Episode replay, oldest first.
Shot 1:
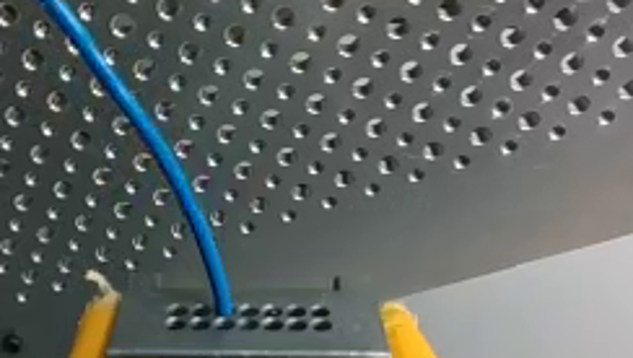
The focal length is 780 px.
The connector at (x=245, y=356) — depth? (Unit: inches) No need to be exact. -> 4
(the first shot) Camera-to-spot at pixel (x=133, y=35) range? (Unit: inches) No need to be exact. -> 12
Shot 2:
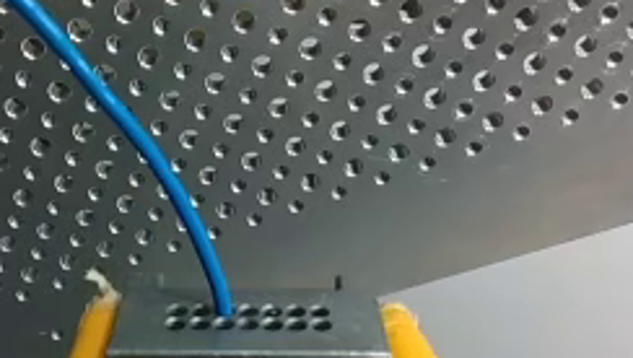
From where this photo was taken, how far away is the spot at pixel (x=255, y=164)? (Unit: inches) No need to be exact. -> 13
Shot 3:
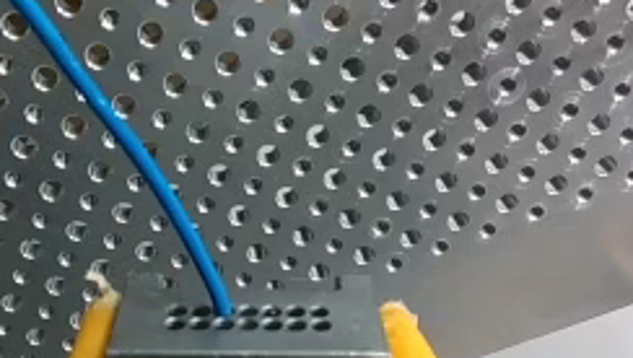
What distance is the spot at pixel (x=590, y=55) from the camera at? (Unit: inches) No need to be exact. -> 12
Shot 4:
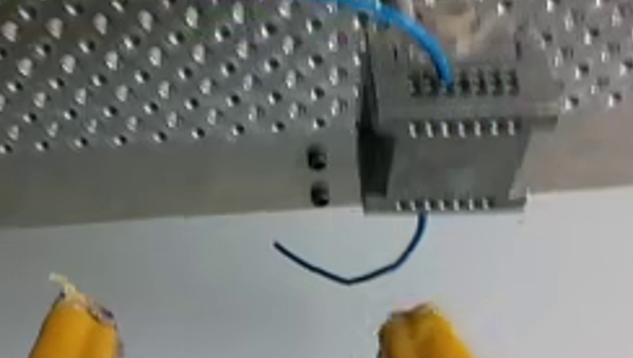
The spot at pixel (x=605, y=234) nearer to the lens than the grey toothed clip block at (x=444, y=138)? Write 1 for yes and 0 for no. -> 0
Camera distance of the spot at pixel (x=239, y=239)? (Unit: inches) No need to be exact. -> 37
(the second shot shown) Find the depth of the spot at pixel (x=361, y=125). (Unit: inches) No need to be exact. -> 13
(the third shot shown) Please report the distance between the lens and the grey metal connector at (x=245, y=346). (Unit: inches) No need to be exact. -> 4
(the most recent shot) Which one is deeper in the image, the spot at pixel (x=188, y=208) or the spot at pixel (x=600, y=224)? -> spot at pixel (x=600, y=224)
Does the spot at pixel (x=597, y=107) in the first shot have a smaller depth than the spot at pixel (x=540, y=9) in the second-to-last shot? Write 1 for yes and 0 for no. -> 0
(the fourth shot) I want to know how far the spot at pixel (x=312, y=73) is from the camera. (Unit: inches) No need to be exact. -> 14
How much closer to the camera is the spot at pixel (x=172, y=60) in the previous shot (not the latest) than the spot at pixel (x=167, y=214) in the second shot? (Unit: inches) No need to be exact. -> 3
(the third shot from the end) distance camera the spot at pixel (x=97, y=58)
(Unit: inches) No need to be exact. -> 12
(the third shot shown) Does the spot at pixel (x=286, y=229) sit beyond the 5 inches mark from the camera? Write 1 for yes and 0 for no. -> 1
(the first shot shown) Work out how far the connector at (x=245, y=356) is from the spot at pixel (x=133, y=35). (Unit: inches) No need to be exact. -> 9
